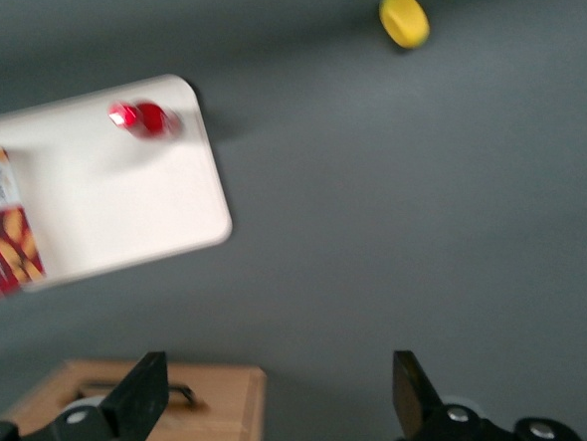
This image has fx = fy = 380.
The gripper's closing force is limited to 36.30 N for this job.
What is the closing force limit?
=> The closing force limit is 36.30 N.
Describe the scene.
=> A white tray with rounded corners lies on a dark grey surface, holding a small shiny red object and part of a printed package. A yellow rounded object sits near the top edge, and a light wooden box-like item with a dark handle is at the bottom left. Two black gripper fingers show along the bottom edge.
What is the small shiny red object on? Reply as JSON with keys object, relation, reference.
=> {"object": "small shiny red object", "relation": "on", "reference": "white tray"}
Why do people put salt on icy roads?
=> To help melt the ice
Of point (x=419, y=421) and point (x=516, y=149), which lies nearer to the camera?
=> point (x=419, y=421)
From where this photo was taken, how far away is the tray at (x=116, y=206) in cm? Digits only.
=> 61.9
